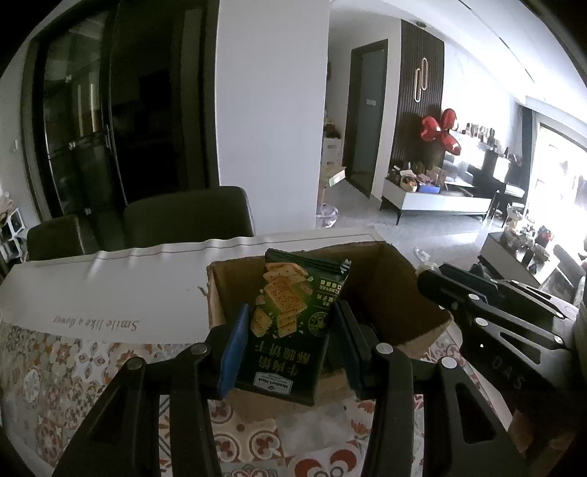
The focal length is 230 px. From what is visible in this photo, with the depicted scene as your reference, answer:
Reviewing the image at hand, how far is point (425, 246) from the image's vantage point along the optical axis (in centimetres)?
189.8

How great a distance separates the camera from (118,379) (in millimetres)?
52

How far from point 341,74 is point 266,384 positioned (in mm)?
3868

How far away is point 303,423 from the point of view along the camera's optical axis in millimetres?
224

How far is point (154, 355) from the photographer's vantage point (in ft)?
0.925

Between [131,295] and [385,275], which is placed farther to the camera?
[131,295]

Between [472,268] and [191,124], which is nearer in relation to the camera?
[472,268]

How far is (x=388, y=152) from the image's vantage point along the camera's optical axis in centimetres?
215.5

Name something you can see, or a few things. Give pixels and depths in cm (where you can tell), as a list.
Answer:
- dark green cracker packet (289, 319): 11.0 cm
- floral patterned cloth (55, 371)
- white cloth (128, 286): 39.6 cm
- open cardboard box (388, 286): 29.5 cm

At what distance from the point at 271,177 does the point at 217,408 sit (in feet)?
3.989

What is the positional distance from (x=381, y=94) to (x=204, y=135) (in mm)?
2235

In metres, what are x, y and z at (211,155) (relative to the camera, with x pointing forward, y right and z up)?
(1.100, -0.430, 0.515)

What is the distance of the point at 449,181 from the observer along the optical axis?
232.7 centimetres

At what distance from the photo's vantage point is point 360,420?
0.732 ft

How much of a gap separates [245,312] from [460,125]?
3276 millimetres

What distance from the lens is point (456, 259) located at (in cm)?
174.6

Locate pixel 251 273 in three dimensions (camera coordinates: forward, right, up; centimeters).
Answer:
(25.7, -4.6, -2.8)

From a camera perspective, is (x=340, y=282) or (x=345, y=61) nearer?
(x=340, y=282)
